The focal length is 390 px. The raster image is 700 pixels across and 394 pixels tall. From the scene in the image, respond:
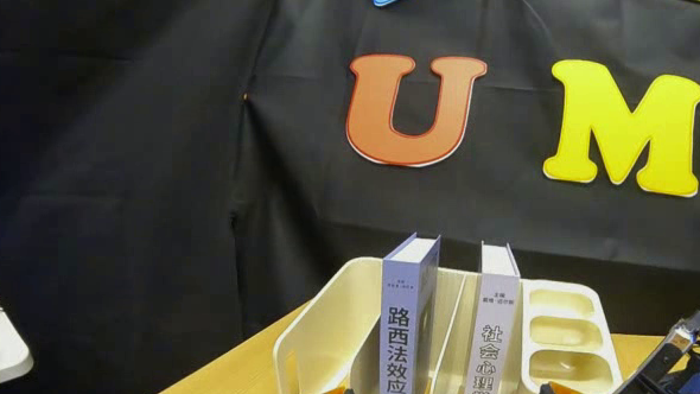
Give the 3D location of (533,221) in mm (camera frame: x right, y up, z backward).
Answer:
(366, -52, -698)

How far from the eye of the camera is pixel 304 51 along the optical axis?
904mm

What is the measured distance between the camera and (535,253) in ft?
2.26

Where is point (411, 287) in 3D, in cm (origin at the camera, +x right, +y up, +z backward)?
(5.2, -9.1, -32.3)

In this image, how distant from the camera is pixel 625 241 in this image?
2.040 ft

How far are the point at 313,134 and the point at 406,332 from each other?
25.18 inches

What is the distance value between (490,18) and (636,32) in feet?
1.13

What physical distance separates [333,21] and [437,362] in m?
0.89

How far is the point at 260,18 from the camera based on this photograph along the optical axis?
0.92 metres

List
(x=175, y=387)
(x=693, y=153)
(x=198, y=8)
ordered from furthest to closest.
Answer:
(x=198, y=8) > (x=693, y=153) > (x=175, y=387)

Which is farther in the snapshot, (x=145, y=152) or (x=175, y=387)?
(x=145, y=152)

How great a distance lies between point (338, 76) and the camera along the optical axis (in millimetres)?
867

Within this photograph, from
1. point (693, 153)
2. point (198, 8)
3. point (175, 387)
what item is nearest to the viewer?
point (175, 387)

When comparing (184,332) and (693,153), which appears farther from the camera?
(184,332)

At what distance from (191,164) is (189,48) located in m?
0.31

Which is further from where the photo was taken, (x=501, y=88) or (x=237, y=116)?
(x=237, y=116)

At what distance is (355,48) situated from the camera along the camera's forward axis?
86.1 centimetres

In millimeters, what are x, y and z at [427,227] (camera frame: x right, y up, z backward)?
(160, -71, -772)

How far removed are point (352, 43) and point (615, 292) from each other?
0.89 metres

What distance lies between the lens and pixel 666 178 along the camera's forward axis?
1.917 ft

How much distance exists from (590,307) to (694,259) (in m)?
0.45

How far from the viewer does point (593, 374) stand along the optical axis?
0.951 feet

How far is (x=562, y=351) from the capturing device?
0.31 metres
